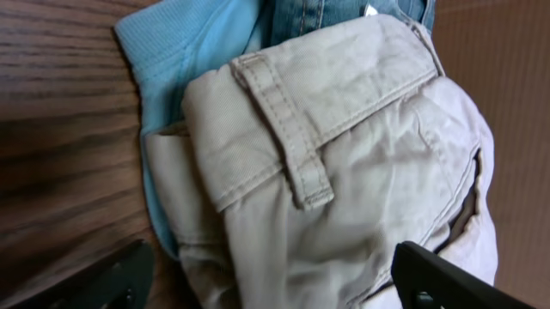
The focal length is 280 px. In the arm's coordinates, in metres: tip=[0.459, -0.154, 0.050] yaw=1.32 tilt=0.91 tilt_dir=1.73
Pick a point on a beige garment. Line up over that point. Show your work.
Beige garment: pixel (335, 138)
Going straight down, the gripper lands at: (271, 255)
Gap right in the image ≈ 0.019 m
Gap up in the image ≈ 0.039 m
Image right, in the arm's axes = (cos(yaw), sin(yaw)) = (cos(1.32), sin(1.32)) = (0.248, 0.969)
Image up, in the arm's axes = (-sin(yaw), cos(yaw)) = (-0.969, 0.248)
Move = gap right · image right + gap up · image up = 0.019 · (0.248, 0.969) + 0.039 · (-0.969, 0.248) = (-0.033, 0.028) m
Goal = tip + move = (0.459, -0.154) + (-0.033, 0.028) = (0.426, -0.126) m
Length of the move = √((-0.033)² + 0.028²) = 0.043 m
Lined up before the move (within 0.02 m)? 0.043 ≥ 0.02, so no
